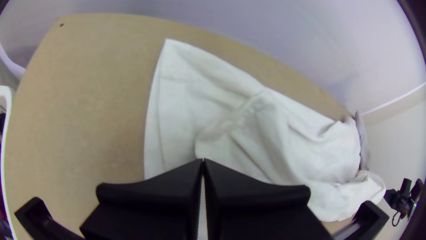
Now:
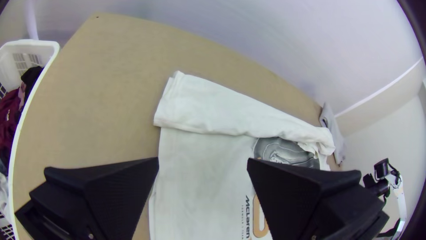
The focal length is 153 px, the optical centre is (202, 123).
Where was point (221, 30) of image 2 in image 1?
[264, 28]
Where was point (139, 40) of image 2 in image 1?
[138, 66]
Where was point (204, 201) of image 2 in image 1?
out of view
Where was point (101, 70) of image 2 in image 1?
[78, 160]
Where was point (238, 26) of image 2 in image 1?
[288, 25]
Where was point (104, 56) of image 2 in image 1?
[75, 121]
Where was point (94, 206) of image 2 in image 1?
on the gripper
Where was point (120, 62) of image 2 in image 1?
[110, 136]
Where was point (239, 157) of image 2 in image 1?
hidden
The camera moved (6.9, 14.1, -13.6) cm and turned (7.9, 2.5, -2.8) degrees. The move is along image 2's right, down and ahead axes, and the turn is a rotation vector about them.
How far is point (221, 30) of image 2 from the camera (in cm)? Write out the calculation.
In image 1: (264, 28)
Lens distortion: too large to triangulate
Depth by eye ~ 43.3 cm
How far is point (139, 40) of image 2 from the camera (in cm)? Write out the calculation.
In image 1: (138, 66)
Lens distortion: too large to triangulate
Depth by eye ~ 28.8 cm
